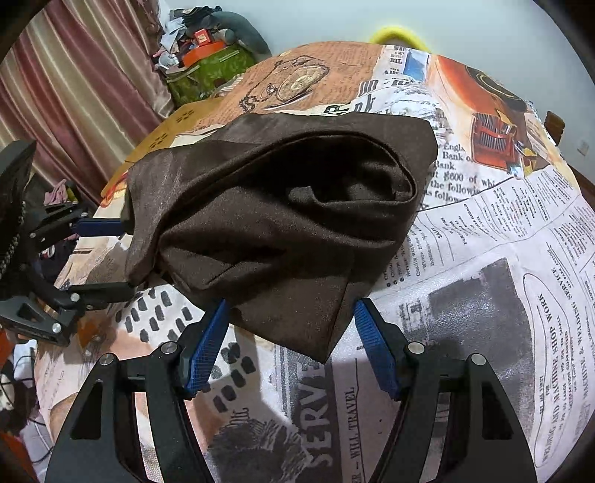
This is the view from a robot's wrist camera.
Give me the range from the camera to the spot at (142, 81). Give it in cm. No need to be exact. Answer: About 113 centimeters.
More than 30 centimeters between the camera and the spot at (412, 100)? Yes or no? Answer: No.
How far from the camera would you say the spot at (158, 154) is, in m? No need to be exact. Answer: About 0.14 meters.
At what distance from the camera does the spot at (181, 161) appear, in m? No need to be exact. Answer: About 0.12 meters.
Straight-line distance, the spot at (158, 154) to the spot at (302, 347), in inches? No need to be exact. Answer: About 6 inches.
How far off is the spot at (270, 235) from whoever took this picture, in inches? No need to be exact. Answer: About 4 inches.
